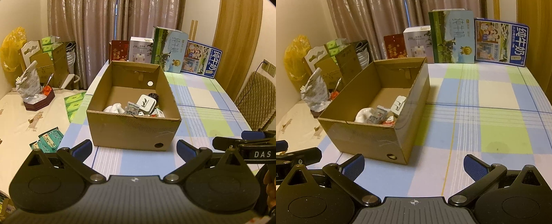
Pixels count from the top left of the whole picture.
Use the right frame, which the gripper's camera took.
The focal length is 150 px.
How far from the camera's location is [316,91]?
107.1 centimetres

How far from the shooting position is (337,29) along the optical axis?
5.376 feet

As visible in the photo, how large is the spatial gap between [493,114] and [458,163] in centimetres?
20.8

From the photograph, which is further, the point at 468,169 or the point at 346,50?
the point at 346,50

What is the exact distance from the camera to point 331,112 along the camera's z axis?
36.7 cm

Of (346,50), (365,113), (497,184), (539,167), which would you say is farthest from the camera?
(346,50)

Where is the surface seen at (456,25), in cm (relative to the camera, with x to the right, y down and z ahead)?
(18.9, -39.2, 58.7)

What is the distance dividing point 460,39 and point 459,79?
21.1cm

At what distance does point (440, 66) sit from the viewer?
2.339ft

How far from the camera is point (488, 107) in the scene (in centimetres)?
45.0

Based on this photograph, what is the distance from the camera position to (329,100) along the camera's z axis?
1.103 m

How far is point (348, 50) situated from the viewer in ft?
4.229

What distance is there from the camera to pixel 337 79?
1204 millimetres

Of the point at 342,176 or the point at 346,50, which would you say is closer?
the point at 342,176

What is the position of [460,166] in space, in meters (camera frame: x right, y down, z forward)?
(0.105, 0.122, 0.319)

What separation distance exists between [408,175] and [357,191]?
0.281m

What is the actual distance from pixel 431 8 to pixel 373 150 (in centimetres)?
153.0
